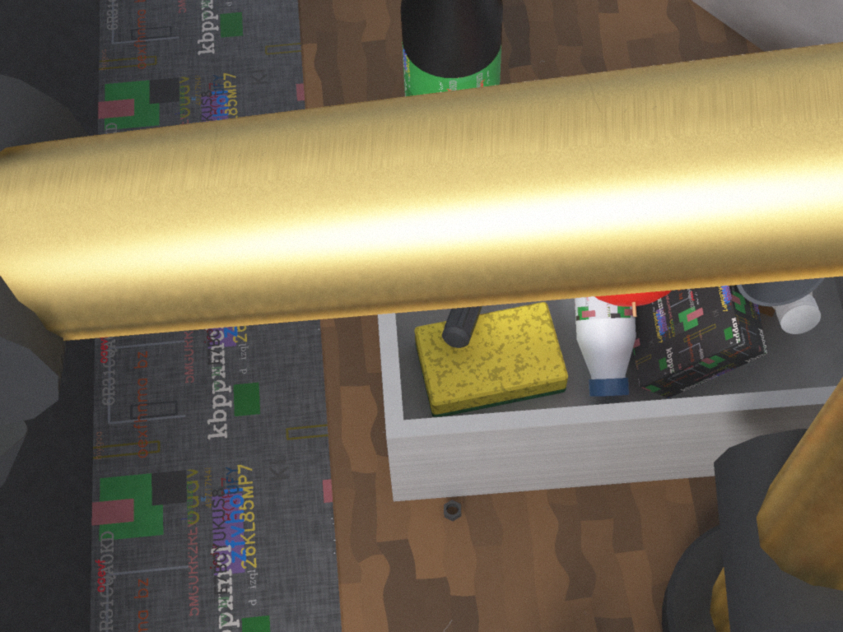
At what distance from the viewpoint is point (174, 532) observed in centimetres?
177.0

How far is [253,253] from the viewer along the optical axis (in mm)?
526

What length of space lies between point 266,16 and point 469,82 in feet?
3.79

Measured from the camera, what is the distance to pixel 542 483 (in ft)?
3.46

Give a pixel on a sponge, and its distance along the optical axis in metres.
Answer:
[492, 361], 1.085 metres

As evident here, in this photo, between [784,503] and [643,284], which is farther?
[784,503]

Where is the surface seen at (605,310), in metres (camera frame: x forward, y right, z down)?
(1.063, 0.138, -0.004)

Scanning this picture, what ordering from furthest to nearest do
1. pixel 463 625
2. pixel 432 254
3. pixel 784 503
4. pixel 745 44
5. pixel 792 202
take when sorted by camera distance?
pixel 745 44 > pixel 463 625 > pixel 784 503 > pixel 432 254 > pixel 792 202

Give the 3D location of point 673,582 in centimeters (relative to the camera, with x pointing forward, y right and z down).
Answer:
(99.5, 17.7, 18.7)

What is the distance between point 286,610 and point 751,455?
97.2 centimetres

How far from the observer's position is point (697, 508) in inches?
41.56

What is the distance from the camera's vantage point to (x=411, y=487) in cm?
104.1

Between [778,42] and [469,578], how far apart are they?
1.782 feet

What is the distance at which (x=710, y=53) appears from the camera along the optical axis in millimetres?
1256

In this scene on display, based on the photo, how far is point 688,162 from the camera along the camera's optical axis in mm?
481

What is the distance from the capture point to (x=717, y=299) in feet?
3.42

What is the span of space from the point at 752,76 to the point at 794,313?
1.938 ft

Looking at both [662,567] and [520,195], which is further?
[662,567]
